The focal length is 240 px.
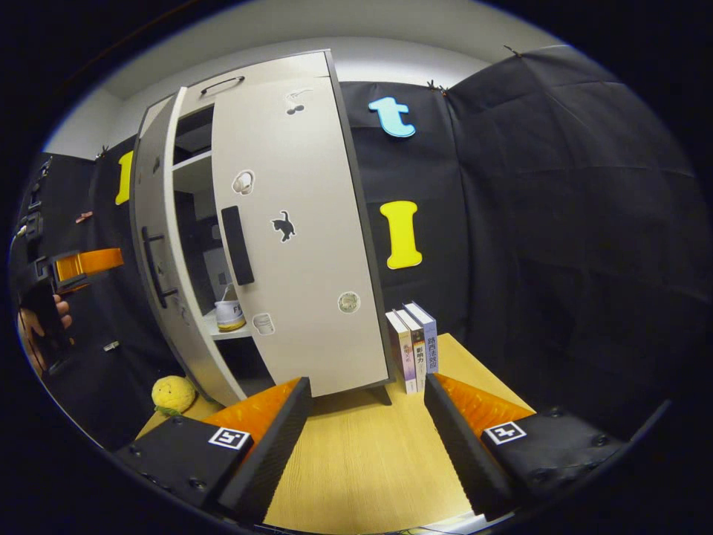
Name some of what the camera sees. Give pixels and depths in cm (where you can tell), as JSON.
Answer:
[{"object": "yellow plush toy", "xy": [173, 394]}, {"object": "white shoe", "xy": [230, 313], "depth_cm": 45.8}, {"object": "wooden floor", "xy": [361, 461]}]

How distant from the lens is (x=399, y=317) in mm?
613

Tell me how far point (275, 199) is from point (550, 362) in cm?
105.1

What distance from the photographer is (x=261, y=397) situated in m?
0.103

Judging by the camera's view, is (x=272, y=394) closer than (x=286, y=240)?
Yes

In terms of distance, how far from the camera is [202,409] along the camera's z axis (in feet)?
1.741

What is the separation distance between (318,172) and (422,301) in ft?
2.605

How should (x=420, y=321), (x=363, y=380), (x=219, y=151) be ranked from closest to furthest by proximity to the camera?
(x=219, y=151), (x=363, y=380), (x=420, y=321)

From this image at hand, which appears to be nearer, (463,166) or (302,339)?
(302,339)

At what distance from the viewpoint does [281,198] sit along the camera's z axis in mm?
367

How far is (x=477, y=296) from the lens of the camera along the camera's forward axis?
3.214 ft

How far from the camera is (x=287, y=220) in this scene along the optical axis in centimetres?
37.4

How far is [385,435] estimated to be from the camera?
41.7 cm

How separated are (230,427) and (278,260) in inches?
13.24

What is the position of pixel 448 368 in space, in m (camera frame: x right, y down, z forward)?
(0.281, 0.350, 0.621)

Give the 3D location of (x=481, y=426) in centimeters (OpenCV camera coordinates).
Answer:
(5.2, 7.5, 6.7)

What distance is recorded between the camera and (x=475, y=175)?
0.838 metres

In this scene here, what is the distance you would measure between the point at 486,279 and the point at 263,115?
3.344 ft
